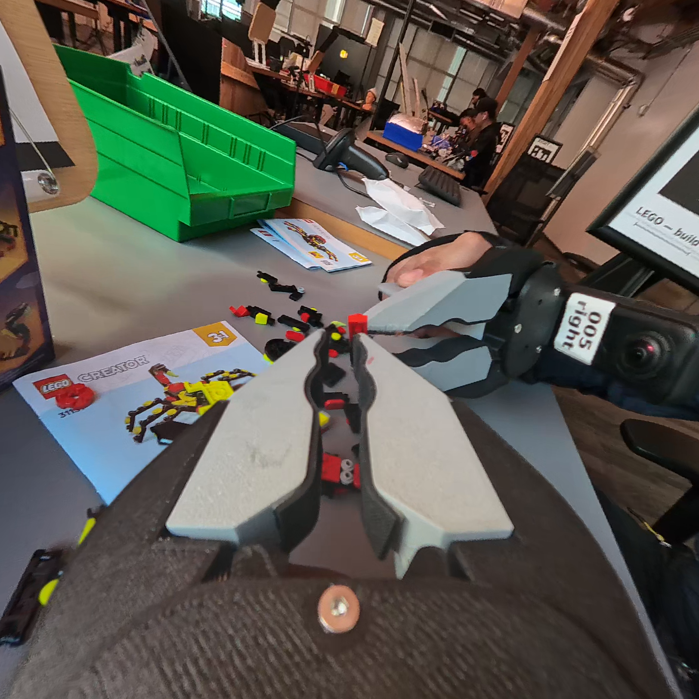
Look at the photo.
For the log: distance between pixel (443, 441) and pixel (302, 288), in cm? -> 30.6 cm
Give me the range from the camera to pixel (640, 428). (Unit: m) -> 0.509 m
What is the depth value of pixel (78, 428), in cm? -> 16.8 cm
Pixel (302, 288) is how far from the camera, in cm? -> 36.7 cm
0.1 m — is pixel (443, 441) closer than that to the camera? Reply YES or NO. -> YES
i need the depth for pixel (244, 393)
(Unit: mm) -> 96 mm
